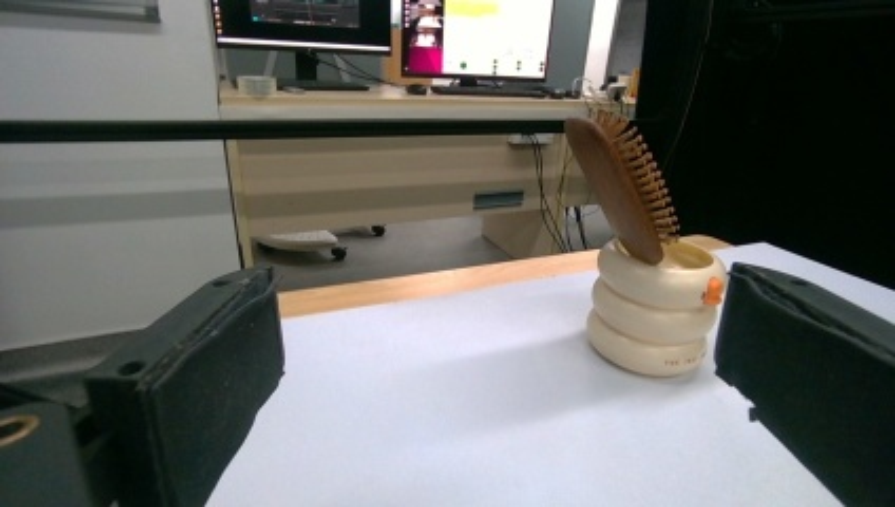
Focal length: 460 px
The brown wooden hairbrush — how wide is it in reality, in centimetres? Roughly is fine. 5cm.
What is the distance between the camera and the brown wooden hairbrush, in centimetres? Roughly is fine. 31cm.
